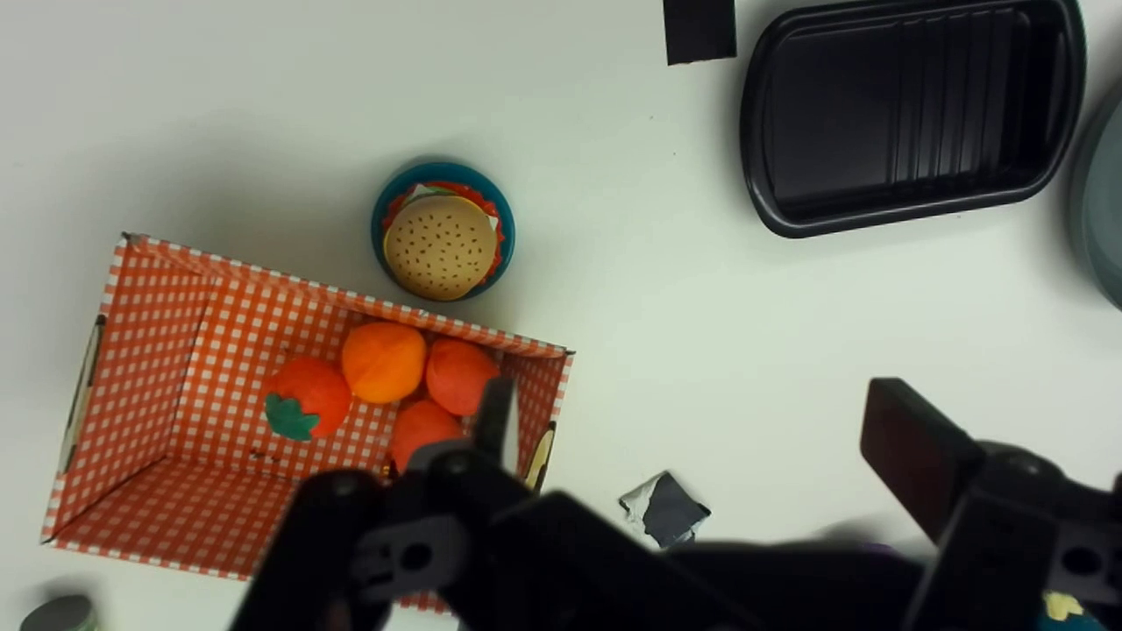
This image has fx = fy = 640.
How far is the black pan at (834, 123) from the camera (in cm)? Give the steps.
True span ≈ 24.6 cm
Opposite edges: (739, 131), (1084, 83)
Span in pixels = √((1084 − 739)² + (131 − 83)²) = 348 px
Depth = focal length × true span ÷ span in pixels = 640 × 24.6 ÷ 348 = 45.2 cm
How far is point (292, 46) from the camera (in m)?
0.414
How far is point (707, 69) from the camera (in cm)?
45.8
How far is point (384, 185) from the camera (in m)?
0.449
